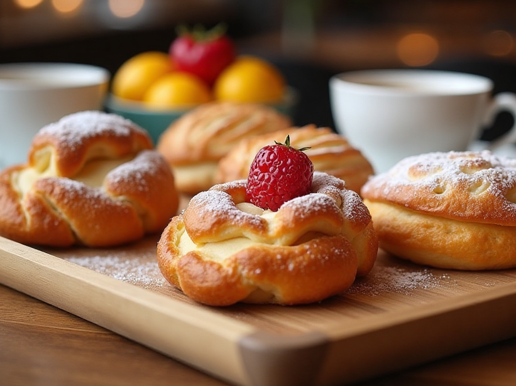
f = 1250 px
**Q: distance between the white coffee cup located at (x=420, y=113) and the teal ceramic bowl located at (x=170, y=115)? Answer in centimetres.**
Around 16.2 centimetres, point to point.

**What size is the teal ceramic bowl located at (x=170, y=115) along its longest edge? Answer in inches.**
4.6 inches or so.

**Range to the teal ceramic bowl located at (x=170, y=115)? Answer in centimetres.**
Close to 76.5 centimetres.

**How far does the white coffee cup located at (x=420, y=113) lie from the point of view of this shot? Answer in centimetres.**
Roughly 69.6 centimetres.

